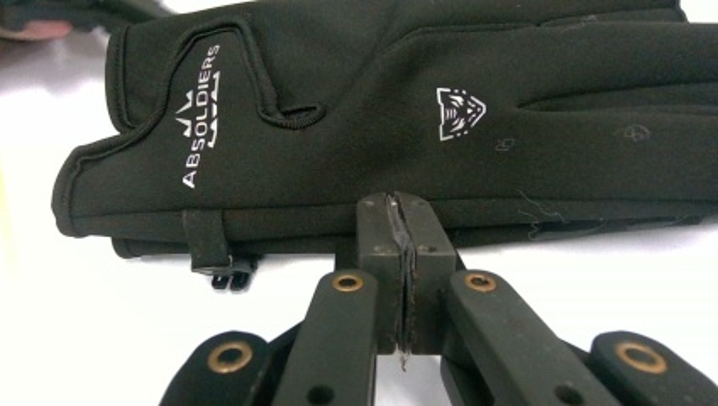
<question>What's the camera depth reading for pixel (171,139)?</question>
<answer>5.2 inches</answer>
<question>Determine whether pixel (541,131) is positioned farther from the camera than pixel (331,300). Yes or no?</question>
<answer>yes</answer>
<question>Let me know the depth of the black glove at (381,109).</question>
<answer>4.5 inches</answer>
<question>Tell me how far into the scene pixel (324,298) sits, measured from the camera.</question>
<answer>2.6 inches</answer>
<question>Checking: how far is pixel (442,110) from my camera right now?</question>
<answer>4.5 inches</answer>
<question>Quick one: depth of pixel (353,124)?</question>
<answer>4.4 inches</answer>
